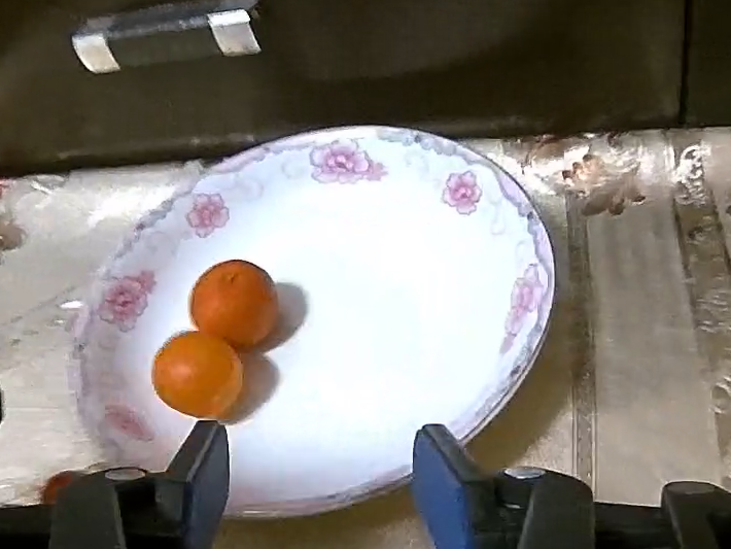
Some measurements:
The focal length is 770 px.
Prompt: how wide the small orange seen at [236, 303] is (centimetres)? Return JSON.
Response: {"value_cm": 3.3}

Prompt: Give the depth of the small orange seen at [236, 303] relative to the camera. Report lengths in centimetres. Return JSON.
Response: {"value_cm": 28.0}

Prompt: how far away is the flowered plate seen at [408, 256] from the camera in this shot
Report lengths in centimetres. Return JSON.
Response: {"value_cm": 30.3}

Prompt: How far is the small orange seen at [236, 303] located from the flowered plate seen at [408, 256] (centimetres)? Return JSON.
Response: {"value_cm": 7.1}

